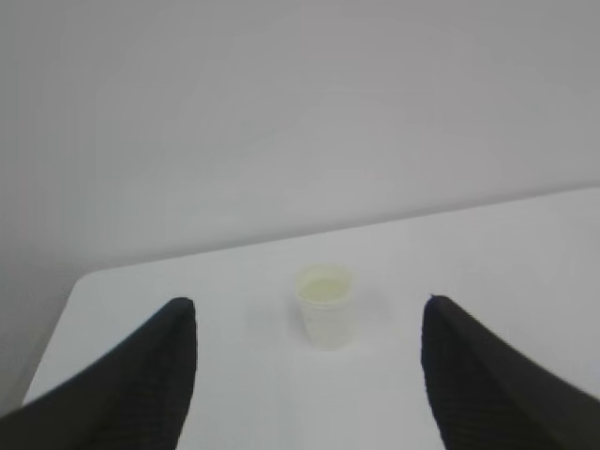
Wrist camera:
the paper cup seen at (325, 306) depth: 0.470 meters.
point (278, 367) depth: 0.518 meters.
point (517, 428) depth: 0.071 meters.
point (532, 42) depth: 0.613 meters.
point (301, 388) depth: 0.492 meters.
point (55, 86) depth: 0.576 meters.
